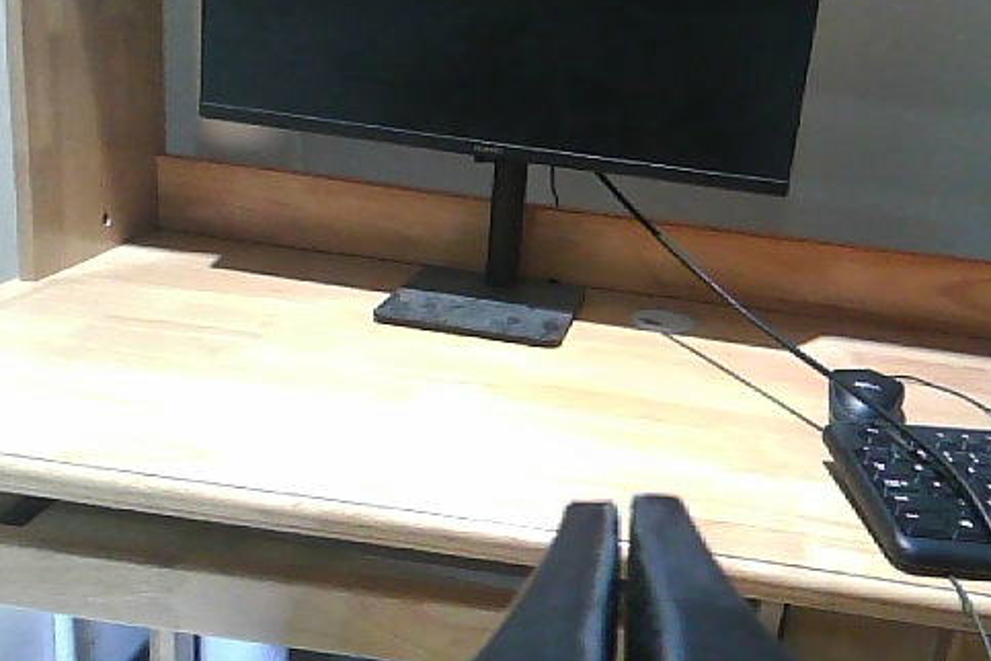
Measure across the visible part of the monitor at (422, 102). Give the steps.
Actual span ≈ 54.0 cm
Opposite edges: (202, 102), (801, 102)
Span in the image = 801 − 202 = 599 px
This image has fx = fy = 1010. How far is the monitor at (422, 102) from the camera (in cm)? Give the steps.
Depth = focal length × actual span / span in the image = 1010 × 54.0 / 599 = 91.1 cm
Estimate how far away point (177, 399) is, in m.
0.715
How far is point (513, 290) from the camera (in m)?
1.035
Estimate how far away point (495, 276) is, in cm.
104.2
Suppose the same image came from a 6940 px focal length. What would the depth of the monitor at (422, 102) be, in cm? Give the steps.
Depth = focal length × actual span / span in the image = 6940 × 54.0 / 599 = 625.6 cm
